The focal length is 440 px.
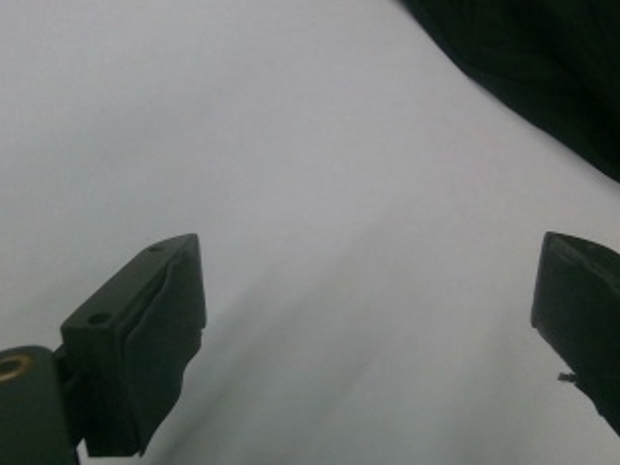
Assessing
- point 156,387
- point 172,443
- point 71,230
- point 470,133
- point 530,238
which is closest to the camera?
point 156,387

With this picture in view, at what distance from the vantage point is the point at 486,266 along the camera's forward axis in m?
0.15

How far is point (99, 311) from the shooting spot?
6.5 centimetres

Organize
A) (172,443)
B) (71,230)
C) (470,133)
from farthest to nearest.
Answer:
1. (470,133)
2. (71,230)
3. (172,443)

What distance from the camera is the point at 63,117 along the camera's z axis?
0.495ft

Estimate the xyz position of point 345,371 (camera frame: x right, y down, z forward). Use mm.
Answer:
(10, 40, 126)

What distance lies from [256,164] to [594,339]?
11.4 centimetres

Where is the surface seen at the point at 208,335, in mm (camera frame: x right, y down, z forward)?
(-29, 29, 125)

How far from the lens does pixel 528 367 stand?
0.444ft

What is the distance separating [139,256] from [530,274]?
130 millimetres

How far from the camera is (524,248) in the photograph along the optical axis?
157mm

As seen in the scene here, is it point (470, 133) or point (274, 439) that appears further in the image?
point (470, 133)

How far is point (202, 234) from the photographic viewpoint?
13.9cm

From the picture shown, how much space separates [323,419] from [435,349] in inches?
1.61

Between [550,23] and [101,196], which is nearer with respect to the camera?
[101,196]

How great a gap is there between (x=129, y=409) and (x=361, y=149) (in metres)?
0.12

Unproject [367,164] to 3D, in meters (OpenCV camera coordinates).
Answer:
(0.022, -0.026, 0.163)

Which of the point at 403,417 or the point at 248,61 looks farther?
the point at 248,61

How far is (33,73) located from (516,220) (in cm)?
18.4

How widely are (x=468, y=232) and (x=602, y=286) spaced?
3.26 inches

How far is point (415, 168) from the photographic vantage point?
166 mm

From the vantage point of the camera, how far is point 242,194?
14.8cm

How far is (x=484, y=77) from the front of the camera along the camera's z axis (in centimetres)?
19.8
